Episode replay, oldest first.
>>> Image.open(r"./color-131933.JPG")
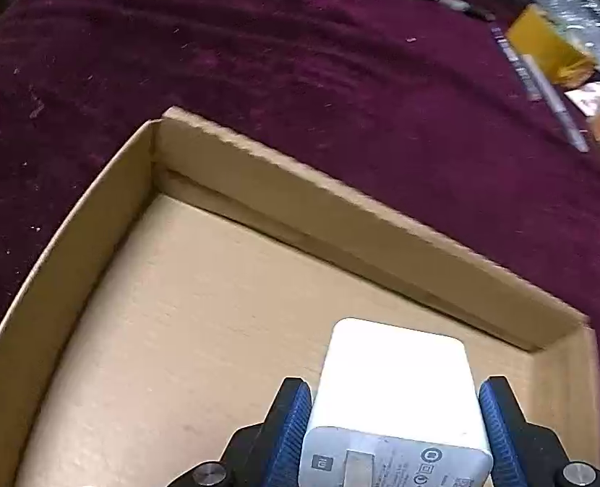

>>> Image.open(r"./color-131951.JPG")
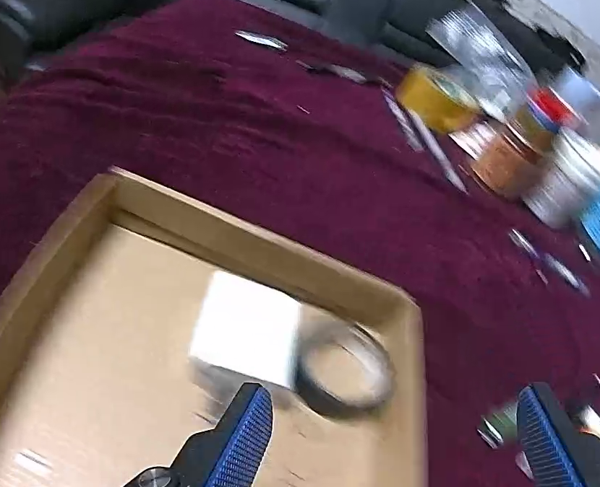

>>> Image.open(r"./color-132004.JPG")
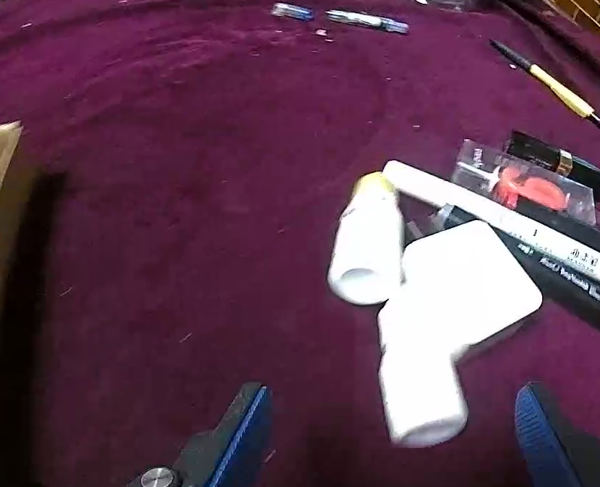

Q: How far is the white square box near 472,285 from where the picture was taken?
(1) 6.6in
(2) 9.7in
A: 1
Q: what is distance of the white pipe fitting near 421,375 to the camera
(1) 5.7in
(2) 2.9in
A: 1
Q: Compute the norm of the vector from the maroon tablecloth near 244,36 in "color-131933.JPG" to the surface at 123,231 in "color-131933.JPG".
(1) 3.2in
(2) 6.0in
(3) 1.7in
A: 2
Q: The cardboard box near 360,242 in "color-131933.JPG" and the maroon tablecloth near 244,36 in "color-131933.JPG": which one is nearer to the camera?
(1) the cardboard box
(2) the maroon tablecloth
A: 1
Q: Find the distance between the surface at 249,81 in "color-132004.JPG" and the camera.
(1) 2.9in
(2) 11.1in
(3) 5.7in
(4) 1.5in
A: 2
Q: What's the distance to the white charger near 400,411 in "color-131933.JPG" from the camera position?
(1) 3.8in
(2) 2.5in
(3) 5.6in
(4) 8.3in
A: 1
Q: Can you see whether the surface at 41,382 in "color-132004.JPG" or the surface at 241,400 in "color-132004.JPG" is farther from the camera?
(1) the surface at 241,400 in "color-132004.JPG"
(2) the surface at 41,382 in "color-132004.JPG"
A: 2
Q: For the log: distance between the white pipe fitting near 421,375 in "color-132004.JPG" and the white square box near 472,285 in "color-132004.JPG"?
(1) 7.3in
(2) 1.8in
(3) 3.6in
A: 2
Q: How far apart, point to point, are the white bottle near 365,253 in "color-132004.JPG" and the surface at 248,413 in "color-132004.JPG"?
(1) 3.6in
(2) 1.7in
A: 1
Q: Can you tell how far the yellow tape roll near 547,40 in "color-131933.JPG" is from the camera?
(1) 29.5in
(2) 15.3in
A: 2
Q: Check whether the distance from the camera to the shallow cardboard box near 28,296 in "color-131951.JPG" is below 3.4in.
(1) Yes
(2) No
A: 2
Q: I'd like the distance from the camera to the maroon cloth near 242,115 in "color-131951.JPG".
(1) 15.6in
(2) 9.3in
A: 1
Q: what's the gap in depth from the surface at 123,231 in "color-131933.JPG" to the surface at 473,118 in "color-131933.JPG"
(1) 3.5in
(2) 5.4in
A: 2
